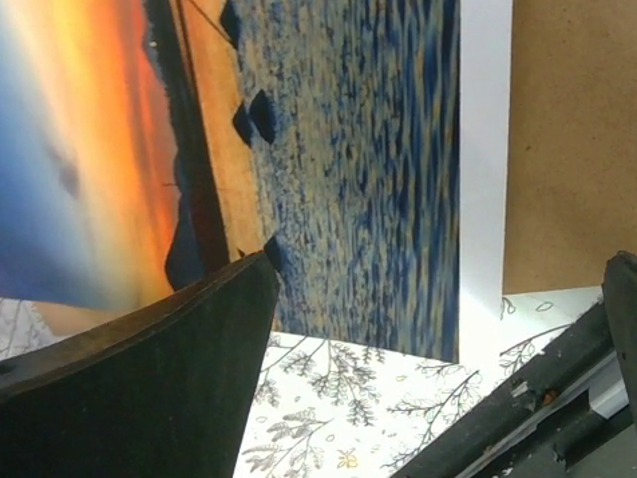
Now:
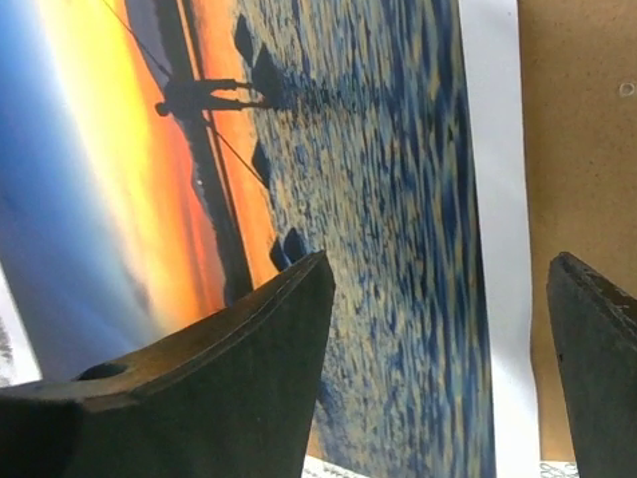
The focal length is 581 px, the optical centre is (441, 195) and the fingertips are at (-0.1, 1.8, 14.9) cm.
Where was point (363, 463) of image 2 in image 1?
[321, 327]
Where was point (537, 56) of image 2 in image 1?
out of view
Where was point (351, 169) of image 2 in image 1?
[331, 27]
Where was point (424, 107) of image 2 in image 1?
out of view
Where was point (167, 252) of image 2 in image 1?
[106, 124]
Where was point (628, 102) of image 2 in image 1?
out of view
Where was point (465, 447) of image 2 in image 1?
[429, 294]
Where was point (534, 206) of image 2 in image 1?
[515, 55]
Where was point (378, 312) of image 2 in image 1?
[349, 172]
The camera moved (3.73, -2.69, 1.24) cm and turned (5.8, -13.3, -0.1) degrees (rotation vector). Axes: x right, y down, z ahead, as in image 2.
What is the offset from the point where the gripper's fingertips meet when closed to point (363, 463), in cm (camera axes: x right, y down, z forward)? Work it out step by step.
In image 1: (321, 327)
Lens distortion: small
With the camera's turn undone = (321, 327) rotated by (-5.8, 13.3, 0.1) degrees = (456, 387)
Parallax in x = 456 − 363 = 93 px
Pixels from centre = 456 − 441 = 15 px
Depth = (focal length × move right − pixels from centre × move ahead) ÷ parallax = (581 × 3.73 − 15 × 1.24) ÷ 93 = (2167.13 − 18.6) ÷ 93 = 2148.53 ÷ 93 = 23.1 cm
Right of the camera = (x − centre x) × depth ÷ focal length = (363 − 441) × 23.1 ÷ 581 = -3.1 cm
Down from the camera = (y − centre y) × depth ÷ focal length = (463 − 195) × 23.1 ÷ 581 = 10.7 cm
From the fingertips = (right, down, depth) − fingertips = (-3.1, 10.7, 23.1) − (-0.1, 1.8, 14.9) = (-3.0, 8.9, 8.2) cm
Would closing now pinch that exact spot? no
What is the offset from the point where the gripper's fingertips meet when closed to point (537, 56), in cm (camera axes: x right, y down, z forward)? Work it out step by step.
In image 1: out of view, so can't triangulate
Estimated depth ≈ 14.5 cm
Right of the camera = (x − centre x) × depth ÷ focal length = (537 − 441) × 14.5 ÷ 581 = 2.4 cm
Down from the camera = (y − centre y) × depth ÷ focal length = (56 − 195) × 14.5 ÷ 581 = -3.5 cm
From the fingertips = (right, down, depth) − fingertips = (2.4, -3.5, 14.5) − (-0.1, 1.8, 14.9) = (2.5, -5.3, -0.4) cm
Would closing now pinch that exact spot? no
